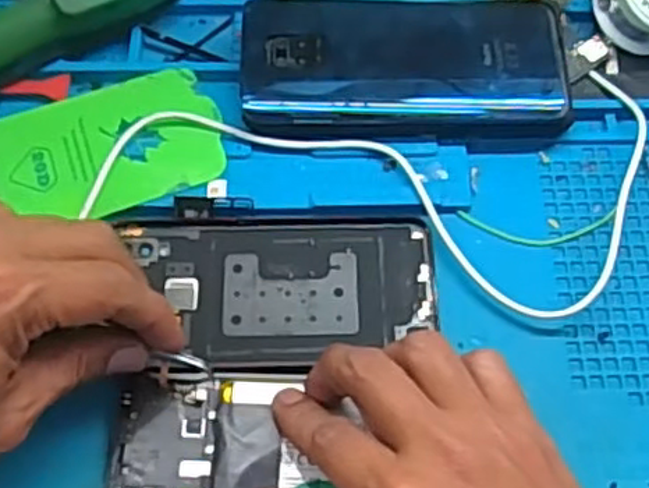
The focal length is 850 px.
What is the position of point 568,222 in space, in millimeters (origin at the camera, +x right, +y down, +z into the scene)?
(122, -11, 424)

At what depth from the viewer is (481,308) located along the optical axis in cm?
40.3

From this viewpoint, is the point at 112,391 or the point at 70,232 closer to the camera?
the point at 70,232

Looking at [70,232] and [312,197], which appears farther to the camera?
[312,197]

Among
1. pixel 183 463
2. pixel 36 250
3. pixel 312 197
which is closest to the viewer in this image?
pixel 36 250

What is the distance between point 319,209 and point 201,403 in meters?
0.11

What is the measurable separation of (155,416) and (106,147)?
0.14 m

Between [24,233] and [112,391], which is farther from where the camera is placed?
[112,391]

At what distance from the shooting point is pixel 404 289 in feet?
1.33

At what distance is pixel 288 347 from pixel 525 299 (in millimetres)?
115

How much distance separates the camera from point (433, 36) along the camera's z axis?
0.44 metres

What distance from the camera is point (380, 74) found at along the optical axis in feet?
1.42

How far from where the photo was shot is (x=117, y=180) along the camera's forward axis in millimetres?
422

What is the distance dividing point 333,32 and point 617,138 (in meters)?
0.16

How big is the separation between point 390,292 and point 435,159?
0.07 metres

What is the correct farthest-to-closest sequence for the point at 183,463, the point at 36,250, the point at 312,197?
the point at 312,197 → the point at 183,463 → the point at 36,250

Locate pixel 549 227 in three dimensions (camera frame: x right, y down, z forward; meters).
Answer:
(0.112, -0.008, 0.423)

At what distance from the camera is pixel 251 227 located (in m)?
0.42

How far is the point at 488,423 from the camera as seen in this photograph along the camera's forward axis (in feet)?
1.01

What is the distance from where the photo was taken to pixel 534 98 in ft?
1.40

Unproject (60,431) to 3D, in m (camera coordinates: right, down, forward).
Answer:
(-0.114, 0.081, 0.371)

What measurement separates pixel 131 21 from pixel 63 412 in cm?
21.5

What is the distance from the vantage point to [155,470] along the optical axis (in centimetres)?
35.9
